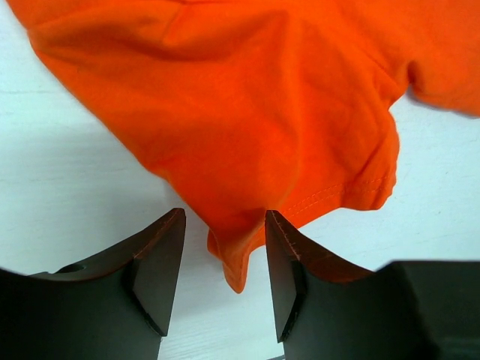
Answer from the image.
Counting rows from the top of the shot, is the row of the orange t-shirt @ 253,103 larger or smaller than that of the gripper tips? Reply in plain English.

The row number is smaller for the orange t-shirt @ 253,103.

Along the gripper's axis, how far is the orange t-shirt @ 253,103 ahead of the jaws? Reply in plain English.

The orange t-shirt @ 253,103 lies ahead of the gripper tips, along the gripper axis, by 5.2 cm.

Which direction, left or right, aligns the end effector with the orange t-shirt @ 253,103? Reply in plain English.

For alignment with the orange t-shirt @ 253,103, the direction of travel is right.

